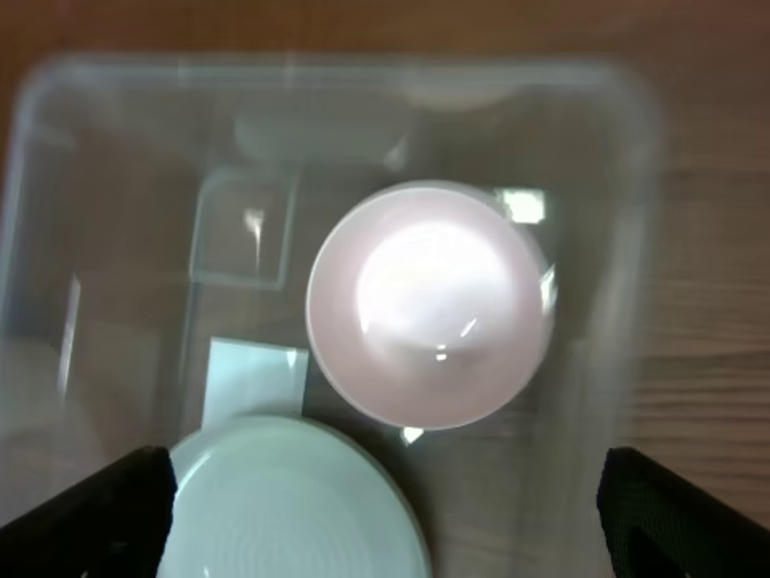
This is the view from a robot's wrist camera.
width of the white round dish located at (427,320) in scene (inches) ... 4.6
